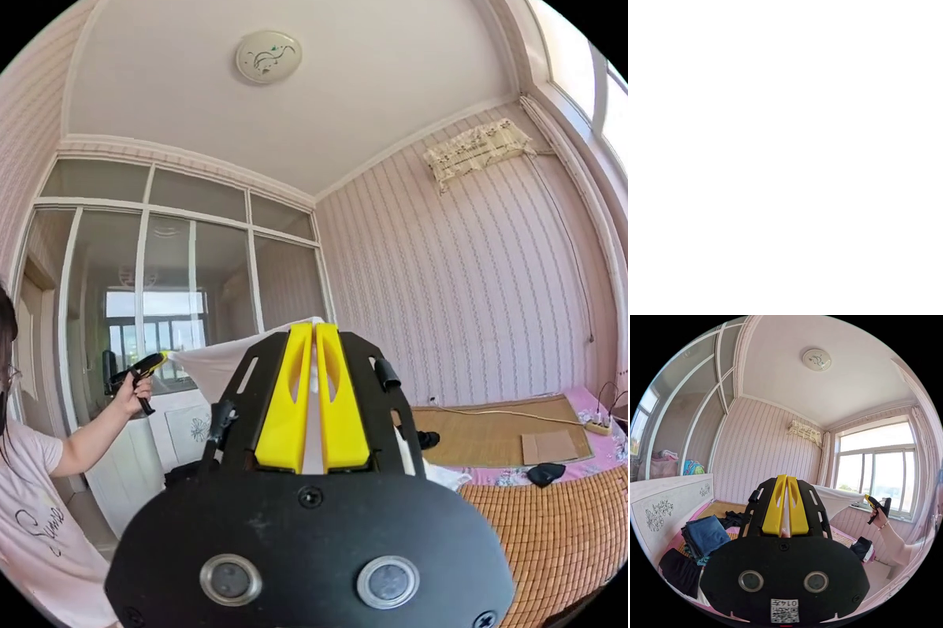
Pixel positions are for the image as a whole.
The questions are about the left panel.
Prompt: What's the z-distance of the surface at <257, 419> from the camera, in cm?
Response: I'd say 6.6cm.

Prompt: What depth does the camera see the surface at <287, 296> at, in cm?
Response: The camera is 217.2cm from the surface at <287, 296>.

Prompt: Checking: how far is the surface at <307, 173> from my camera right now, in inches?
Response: Estimated at 82.7in.

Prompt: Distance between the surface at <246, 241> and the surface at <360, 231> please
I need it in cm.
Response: Around 113.7cm.

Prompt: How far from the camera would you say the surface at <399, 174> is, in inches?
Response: 71.6in or so.

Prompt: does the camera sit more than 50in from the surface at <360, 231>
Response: Yes.

